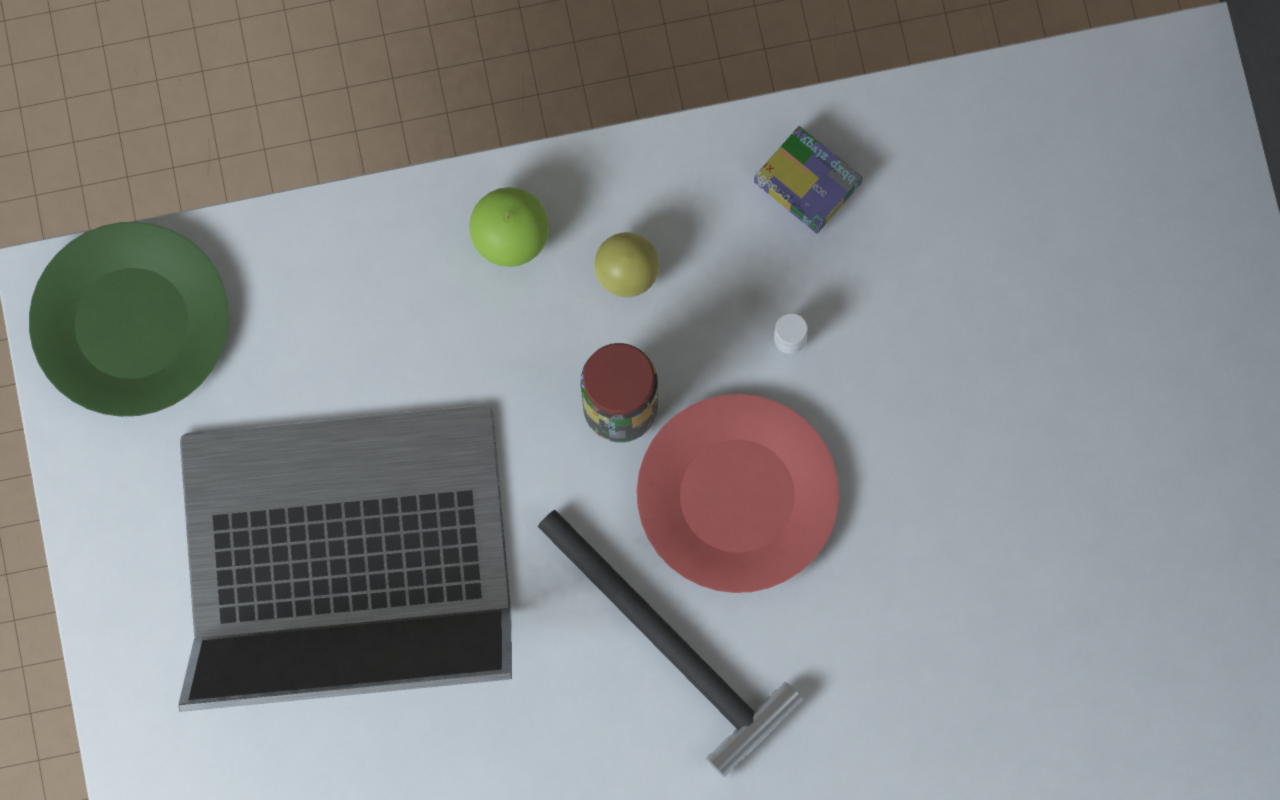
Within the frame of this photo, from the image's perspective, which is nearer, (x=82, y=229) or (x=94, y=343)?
(x=94, y=343)

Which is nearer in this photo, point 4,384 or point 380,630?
point 380,630

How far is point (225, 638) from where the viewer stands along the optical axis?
375.2 centimetres

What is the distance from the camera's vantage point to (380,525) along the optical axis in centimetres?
378.4

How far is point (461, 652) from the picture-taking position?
3645mm

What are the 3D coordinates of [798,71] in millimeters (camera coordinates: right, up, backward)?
(195, 404, -4618)

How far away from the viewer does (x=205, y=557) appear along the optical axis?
12.400 ft

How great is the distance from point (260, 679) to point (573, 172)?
0.637 metres

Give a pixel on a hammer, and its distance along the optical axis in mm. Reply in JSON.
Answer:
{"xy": [678, 651], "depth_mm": 3742}

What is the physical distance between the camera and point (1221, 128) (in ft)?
12.720

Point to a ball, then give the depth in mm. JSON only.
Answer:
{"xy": [626, 264], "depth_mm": 3784}

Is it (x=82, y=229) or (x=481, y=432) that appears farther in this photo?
(x=82, y=229)

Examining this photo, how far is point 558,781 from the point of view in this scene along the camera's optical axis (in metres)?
3.741

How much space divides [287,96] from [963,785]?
1.383 m

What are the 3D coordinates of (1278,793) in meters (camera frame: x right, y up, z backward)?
(0.634, -0.391, -3.733)

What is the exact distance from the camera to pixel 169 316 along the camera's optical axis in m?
3.840

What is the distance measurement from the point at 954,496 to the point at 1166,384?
24.6 cm

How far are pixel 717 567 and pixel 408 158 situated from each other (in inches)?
39.87

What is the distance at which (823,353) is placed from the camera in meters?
3.831
